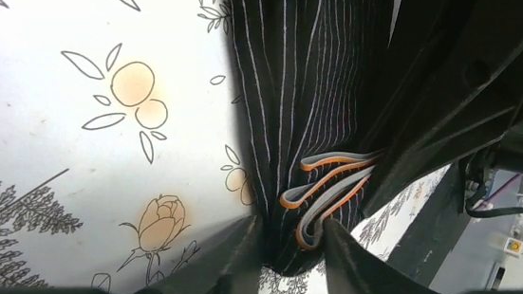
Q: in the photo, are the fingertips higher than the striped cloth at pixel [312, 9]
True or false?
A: False.
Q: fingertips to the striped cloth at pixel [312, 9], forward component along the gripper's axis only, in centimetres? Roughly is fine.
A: The striped cloth at pixel [312, 9]: 5 cm.
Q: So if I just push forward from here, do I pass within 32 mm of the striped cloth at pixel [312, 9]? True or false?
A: false
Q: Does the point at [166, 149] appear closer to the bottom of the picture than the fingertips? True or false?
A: False.
